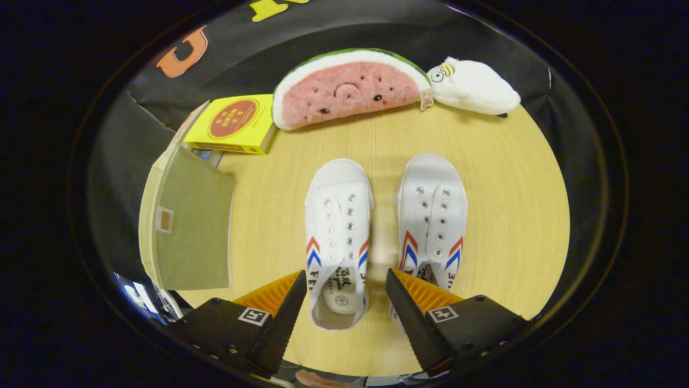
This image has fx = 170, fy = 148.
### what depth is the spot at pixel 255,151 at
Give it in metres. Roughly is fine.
0.30 metres

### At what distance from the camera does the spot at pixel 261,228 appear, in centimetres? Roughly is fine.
25 centimetres

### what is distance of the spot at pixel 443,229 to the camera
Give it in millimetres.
158 millimetres

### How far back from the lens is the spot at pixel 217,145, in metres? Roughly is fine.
0.28 metres

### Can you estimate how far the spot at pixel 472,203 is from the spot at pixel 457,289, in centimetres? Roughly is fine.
13 centimetres

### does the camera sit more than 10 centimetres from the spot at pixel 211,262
Yes

